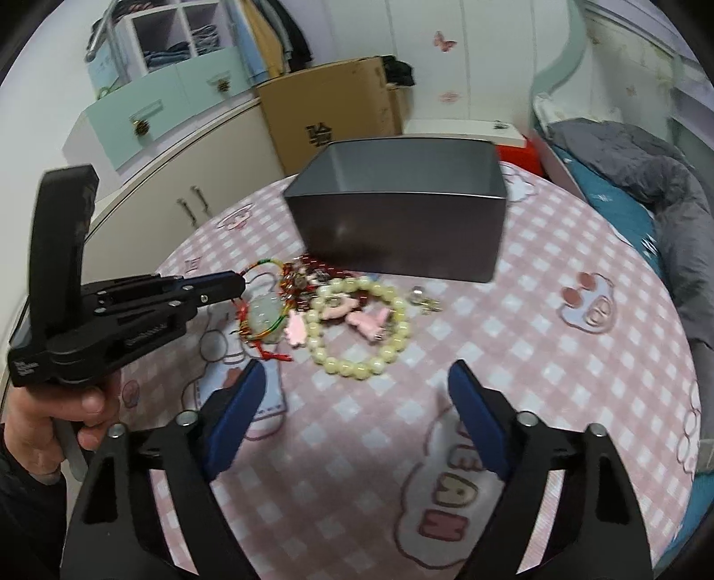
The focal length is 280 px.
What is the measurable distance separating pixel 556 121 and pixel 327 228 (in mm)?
1510

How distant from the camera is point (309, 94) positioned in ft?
2.651

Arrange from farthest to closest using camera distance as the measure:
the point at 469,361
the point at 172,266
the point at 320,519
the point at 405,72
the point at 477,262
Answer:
the point at 405,72, the point at 172,266, the point at 477,262, the point at 469,361, the point at 320,519

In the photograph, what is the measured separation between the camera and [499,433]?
0.065 m

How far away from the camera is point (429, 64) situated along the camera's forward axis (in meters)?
1.100

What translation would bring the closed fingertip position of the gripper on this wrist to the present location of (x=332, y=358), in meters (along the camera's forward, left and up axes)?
(0.031, 0.015, -0.004)

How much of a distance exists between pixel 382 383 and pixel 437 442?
4.6cm

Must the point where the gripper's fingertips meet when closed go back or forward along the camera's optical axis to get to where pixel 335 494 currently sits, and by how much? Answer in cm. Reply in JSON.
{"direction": "back", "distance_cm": 1.8}

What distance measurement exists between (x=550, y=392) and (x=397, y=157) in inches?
8.37

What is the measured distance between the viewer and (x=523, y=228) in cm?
20.2

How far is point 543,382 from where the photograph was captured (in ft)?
0.407

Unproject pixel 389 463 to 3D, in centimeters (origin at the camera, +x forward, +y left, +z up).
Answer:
(11.8, -1.7, -8.7)

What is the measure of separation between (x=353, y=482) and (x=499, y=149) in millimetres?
1420

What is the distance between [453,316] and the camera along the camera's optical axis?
6.56 inches

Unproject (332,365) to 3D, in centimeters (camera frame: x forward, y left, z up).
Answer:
(15.7, 1.4, -4.3)

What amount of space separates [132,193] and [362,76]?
0.794 m

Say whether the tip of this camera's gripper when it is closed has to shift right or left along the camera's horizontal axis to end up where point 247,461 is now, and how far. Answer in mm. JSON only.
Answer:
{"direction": "left", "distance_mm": 64}

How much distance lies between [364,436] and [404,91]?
169.4 centimetres

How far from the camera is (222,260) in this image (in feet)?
0.838

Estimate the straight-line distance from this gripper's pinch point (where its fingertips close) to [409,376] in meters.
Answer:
0.036

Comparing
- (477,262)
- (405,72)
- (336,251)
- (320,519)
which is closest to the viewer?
(320,519)

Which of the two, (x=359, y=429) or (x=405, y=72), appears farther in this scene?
(x=405, y=72)

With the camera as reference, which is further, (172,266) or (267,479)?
(172,266)

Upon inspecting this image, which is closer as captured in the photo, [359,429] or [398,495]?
[398,495]

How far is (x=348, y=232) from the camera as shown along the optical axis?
180 millimetres

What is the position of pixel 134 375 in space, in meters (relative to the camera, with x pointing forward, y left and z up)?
(0.181, 0.201, -0.077)

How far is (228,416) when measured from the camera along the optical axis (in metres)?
0.075
